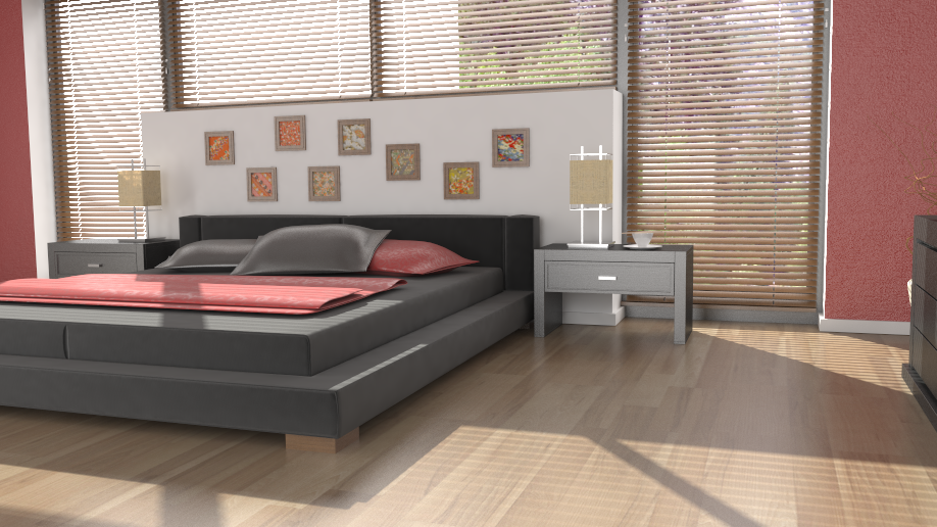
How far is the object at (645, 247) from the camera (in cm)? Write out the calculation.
Edge pixels: (623, 246), (662, 246)
Real size ~ 18.2 cm
Size in the image = 662 - 623 = 39 px
Focal length ~ 910 px
Depth = focal length * real size / size in the image = 910 * 18.2 / 39 = 424.7 cm
